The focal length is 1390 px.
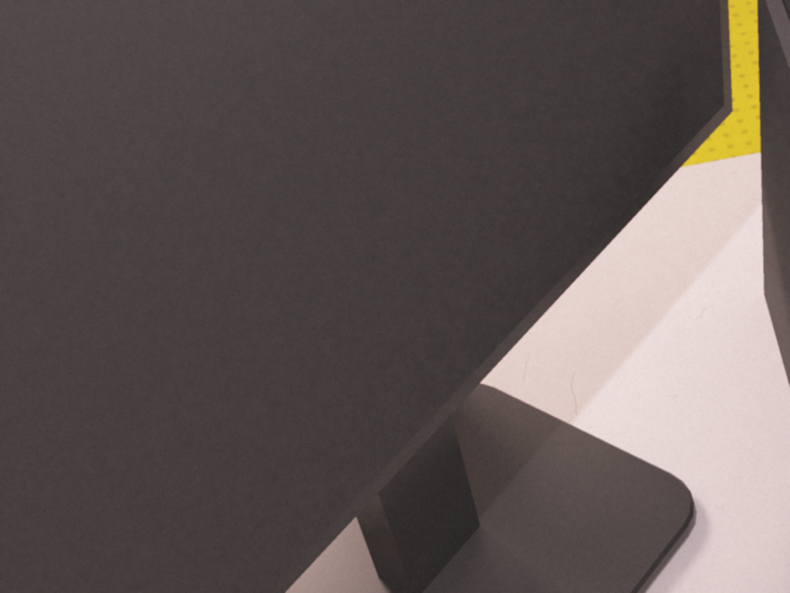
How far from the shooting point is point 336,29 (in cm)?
50.0

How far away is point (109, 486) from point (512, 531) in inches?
11.49

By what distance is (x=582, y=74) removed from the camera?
2.089 feet

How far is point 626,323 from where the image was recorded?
831mm

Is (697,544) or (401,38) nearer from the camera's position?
(401,38)

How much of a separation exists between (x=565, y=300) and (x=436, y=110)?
12.43 inches

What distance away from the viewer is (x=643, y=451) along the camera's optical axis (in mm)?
762

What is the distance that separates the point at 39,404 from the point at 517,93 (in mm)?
255

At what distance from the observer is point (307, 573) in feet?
2.417

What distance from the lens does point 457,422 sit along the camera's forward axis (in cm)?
79.0

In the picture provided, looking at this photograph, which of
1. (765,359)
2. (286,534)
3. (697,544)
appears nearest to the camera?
(286,534)

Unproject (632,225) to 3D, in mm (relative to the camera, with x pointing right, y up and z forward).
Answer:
(152, 45, 890)

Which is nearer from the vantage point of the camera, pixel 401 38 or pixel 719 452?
pixel 401 38

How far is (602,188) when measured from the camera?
0.688 meters

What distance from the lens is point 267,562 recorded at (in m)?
0.583

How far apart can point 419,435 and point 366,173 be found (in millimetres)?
150

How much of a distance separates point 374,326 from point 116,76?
188 millimetres

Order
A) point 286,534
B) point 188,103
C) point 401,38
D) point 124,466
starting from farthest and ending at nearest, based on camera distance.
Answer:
point 286,534, point 401,38, point 124,466, point 188,103

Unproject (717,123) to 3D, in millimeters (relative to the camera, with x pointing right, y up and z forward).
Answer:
(176, 94, 760)

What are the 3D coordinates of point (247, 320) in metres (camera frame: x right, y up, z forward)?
(-0.055, -0.009, 0.519)

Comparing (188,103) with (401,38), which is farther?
(401,38)

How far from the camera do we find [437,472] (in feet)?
2.242

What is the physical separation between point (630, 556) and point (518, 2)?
0.291 m
